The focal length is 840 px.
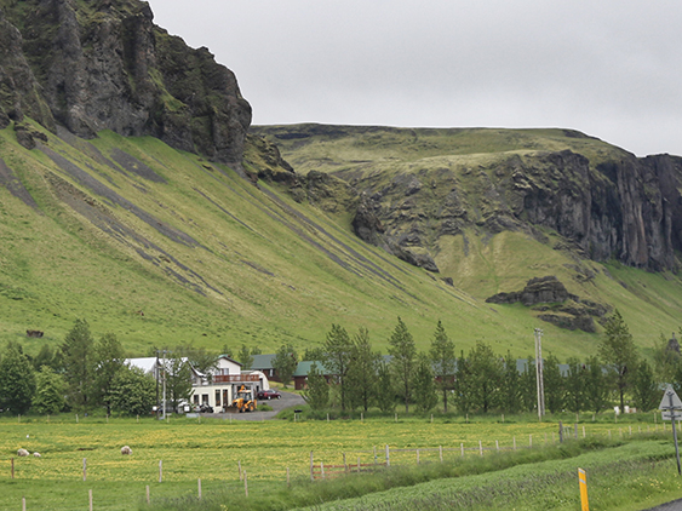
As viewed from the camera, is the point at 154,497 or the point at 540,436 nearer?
the point at 154,497

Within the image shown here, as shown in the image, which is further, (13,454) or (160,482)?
(13,454)

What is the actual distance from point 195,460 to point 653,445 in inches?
1221

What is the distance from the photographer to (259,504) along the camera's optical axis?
32.5 metres

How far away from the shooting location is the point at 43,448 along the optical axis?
226 ft

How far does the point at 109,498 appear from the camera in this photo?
129ft

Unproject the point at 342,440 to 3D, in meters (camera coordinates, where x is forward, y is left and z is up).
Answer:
(72.65, 0.02, -15.64)

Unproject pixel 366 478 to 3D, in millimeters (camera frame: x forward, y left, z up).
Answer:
(38434, -1066, -9960)

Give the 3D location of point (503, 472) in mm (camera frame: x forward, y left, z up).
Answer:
(42719, -7852, -10625)

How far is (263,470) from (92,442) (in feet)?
102

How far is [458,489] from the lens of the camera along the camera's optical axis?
33996mm

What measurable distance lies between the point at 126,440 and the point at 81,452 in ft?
34.0

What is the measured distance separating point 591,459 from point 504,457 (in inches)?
200

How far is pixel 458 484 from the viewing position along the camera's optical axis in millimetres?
37137

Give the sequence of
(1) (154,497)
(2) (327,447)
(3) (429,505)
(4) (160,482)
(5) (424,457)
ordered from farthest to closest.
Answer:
(2) (327,447)
(5) (424,457)
(4) (160,482)
(1) (154,497)
(3) (429,505)

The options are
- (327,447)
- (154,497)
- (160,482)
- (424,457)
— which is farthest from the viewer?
(327,447)

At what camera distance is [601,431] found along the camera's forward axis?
74.3 meters

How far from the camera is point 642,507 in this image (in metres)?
30.0

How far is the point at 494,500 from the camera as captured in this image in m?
29.1

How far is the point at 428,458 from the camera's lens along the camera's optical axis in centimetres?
5356

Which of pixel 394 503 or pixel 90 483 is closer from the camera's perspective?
pixel 394 503

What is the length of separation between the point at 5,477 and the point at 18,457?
13.8 meters

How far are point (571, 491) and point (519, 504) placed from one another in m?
4.29
